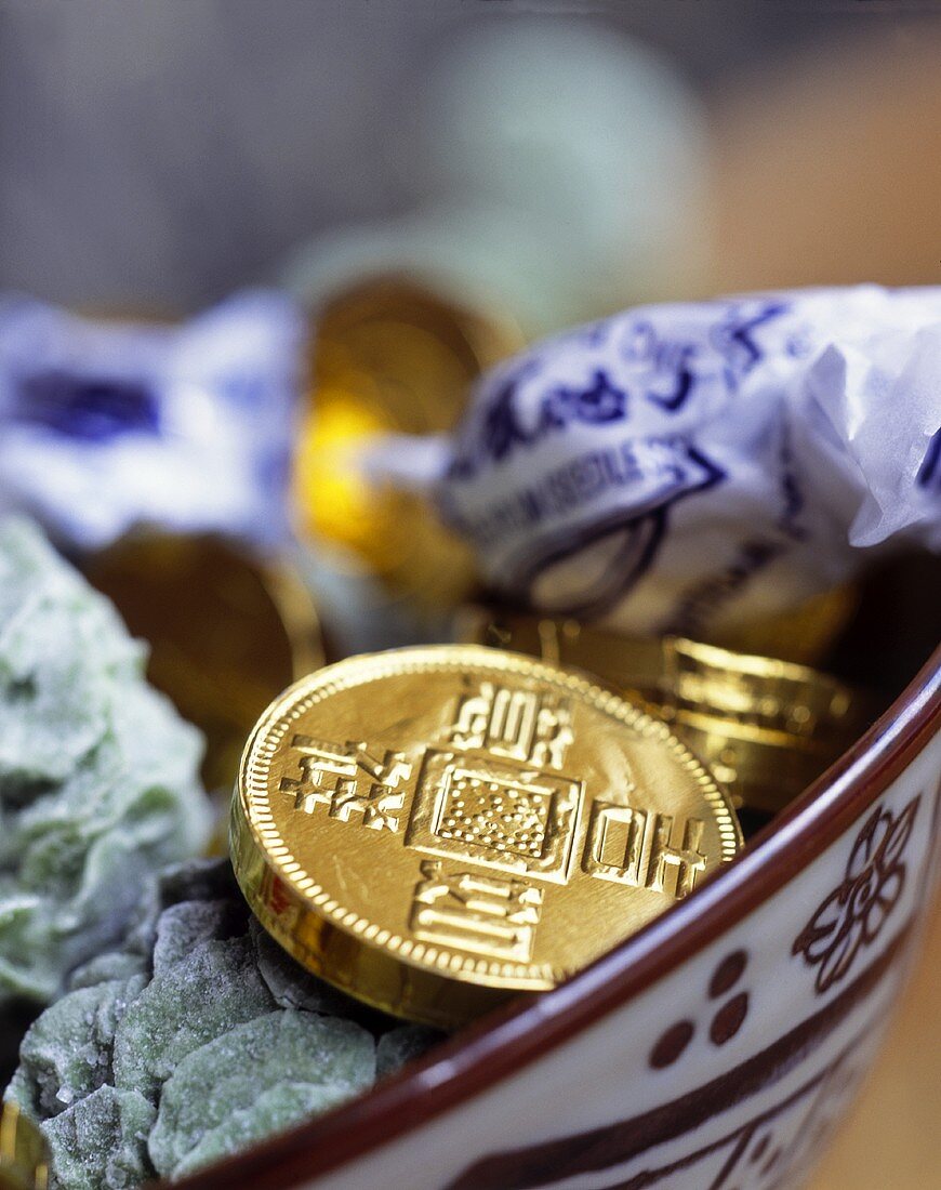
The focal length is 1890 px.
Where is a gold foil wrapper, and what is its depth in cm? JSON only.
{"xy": [376, 399], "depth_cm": 19.8}
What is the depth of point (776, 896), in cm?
10.2
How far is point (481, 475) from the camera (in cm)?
15.3
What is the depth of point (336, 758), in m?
0.118
